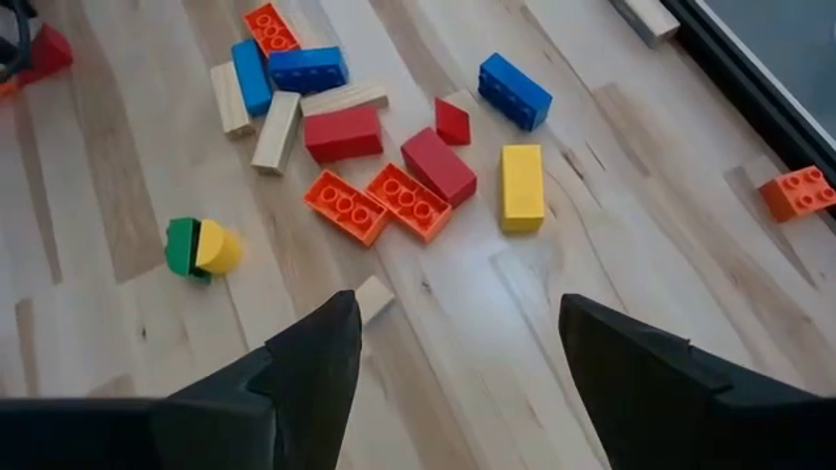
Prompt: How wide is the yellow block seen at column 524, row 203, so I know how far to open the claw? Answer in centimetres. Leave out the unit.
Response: 3.0

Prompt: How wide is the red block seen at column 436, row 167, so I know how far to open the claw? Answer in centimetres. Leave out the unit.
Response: 3.3

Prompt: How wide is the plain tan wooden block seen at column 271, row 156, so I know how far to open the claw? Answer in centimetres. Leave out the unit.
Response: 2.8

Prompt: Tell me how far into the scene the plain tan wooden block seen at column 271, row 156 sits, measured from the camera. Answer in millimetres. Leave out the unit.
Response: 367

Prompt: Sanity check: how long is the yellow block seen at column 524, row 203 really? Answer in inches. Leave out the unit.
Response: 2.6

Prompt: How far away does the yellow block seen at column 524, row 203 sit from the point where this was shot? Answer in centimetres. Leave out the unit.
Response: 31.8

